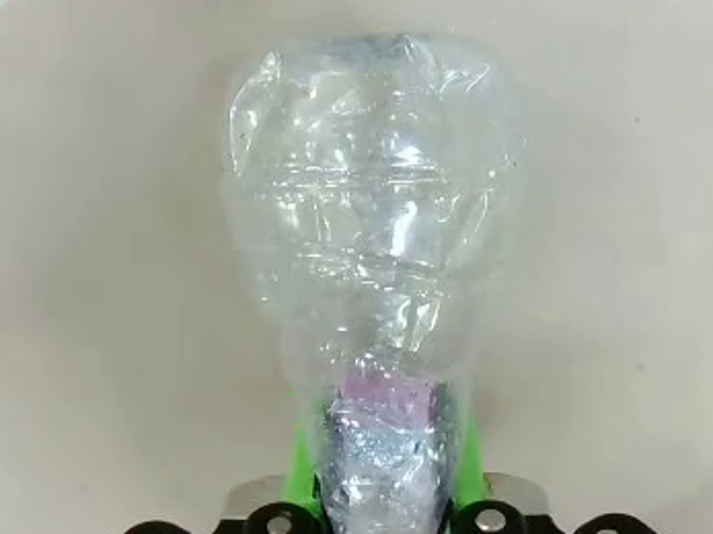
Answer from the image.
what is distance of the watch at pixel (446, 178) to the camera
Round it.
No watch in view, so I can't say.

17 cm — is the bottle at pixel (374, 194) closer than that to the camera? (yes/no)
yes

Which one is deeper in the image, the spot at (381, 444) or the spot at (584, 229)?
the spot at (584, 229)

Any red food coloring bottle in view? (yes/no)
no

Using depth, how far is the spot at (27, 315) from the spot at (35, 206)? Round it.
3 cm

